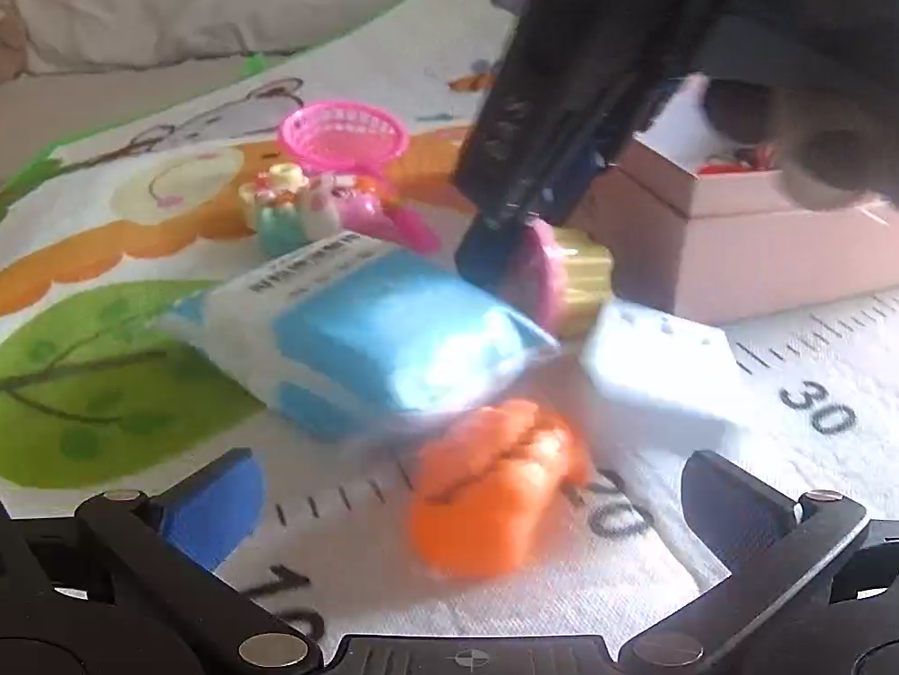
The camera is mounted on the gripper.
- If I nudge the blue-and-white tissue pack away from the orange pumpkin toy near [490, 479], which way does it travel in the photo, left or right?
Options: left | right
- left
- After img = np.flipud(img), which side of the orange pumpkin toy is the blue-and-white tissue pack on, left or right?
Options: right | left
- left
- Where, left or right, would the pink cardboard box near [718, 248] be in a left-right mirrored copy of the picture?
Options: right | left
- left
- Which side of the pink cardboard box near [718, 248] do I nudge, left or right, so it ends up farther from the middle of the image?
Options: right | left
- left
